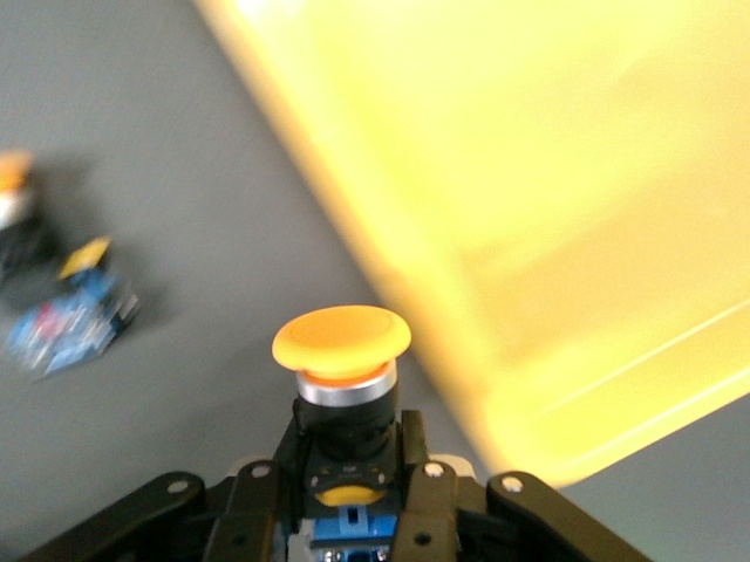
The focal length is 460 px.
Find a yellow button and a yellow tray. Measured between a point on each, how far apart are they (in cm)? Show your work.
Yellow button: at (336, 344), depth ≈ 12.3 cm
Yellow tray: at (527, 169), depth ≈ 19.8 cm
Difference in the image plane ≈ 10.2 cm
Depth difference = 19.8 - 12.3 = 7.5 cm
Distance = √(difference in the image plane² + depth difference²) = √(10.2² + 7.5²) = 12.7 cm
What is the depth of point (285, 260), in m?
0.203
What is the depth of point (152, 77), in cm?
17.3
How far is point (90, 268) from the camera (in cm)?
17.7
